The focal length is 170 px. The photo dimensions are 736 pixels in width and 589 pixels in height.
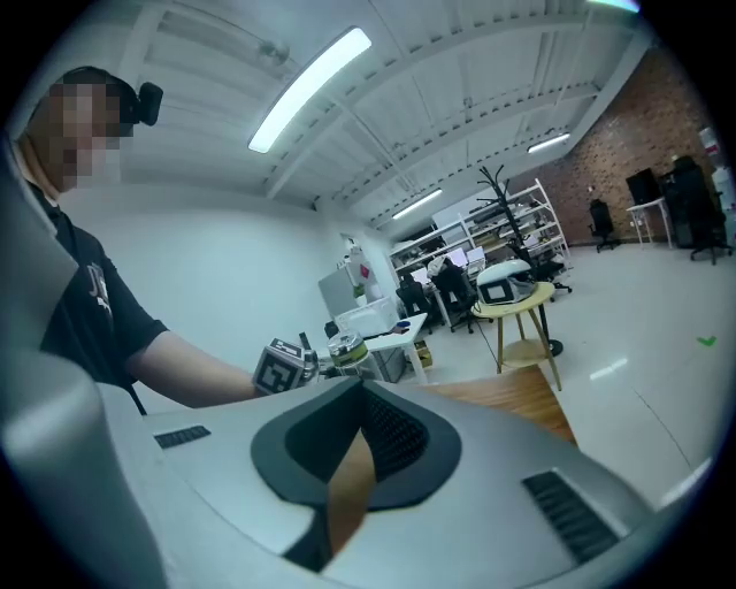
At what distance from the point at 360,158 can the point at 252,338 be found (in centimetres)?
259.9

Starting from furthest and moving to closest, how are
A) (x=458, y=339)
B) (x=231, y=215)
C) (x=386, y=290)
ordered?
(x=386, y=290) > (x=458, y=339) > (x=231, y=215)

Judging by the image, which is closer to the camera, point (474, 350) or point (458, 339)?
point (474, 350)

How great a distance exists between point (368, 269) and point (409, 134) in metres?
2.013

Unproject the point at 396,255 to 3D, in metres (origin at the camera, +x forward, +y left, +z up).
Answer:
(4.302, -0.779, 0.954)

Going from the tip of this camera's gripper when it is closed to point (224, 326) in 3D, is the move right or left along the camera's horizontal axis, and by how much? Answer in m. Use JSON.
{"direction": "left", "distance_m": 1.141}

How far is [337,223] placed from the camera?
8.719 feet

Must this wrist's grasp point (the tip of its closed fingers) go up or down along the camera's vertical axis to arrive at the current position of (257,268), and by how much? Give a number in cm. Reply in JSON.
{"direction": "up", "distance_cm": 30.4}

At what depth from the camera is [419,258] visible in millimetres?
3927

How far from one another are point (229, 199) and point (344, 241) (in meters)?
1.652

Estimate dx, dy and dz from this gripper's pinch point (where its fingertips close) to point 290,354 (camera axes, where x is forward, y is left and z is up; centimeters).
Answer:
(12.9, 10.3, -3.7)

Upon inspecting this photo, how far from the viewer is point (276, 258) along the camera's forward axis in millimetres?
1797

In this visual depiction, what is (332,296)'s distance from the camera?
206.8 cm

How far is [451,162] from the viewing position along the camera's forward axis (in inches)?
108.80

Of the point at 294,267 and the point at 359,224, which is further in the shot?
the point at 359,224

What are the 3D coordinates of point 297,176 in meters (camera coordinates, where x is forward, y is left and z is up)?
(2.007, 0.921, 1.586)

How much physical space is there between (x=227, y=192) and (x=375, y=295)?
83.67 inches

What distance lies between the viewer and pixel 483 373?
1378mm

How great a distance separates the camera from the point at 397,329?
121.9 centimetres

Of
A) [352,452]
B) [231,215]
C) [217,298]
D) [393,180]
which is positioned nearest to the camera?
[352,452]

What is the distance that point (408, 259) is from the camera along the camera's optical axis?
14.289ft

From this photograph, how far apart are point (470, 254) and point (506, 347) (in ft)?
7.654

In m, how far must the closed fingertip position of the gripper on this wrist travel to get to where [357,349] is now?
0.142

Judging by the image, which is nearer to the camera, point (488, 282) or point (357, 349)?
point (357, 349)

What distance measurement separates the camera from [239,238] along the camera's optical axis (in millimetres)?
1499

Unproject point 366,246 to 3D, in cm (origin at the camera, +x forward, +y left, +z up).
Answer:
(314.4, -1.6, 86.6)

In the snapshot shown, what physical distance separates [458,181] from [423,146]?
5.727ft
